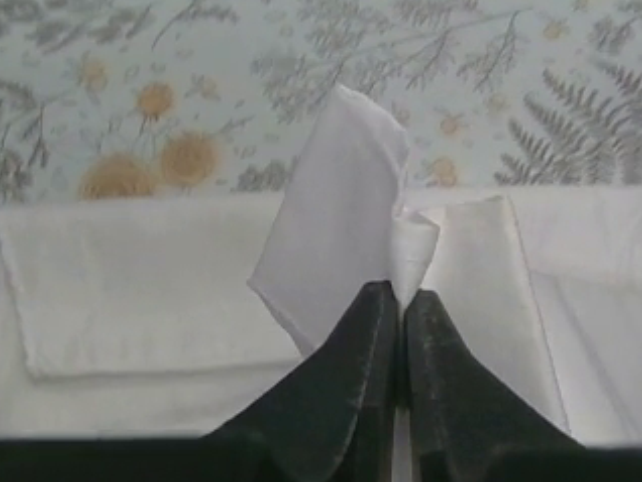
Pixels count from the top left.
The z-distance from the camera to the spot at (200, 400) is 0.414 metres.
The Euclidean distance from the spot at (200, 400) to the spot at (93, 339) measures 0.062 metres.
The distance between the camera and the spot at (134, 408) comes out to 0.413 metres.
The segment joining the spot at (134, 408) and the spot at (548, 95) has a length of 0.283 metres.
The estimated depth of the spot at (548, 95) from the camera is 0.448 metres.
The estimated distance from the spot at (614, 317) to the spot at (93, 351) is 0.277 metres.
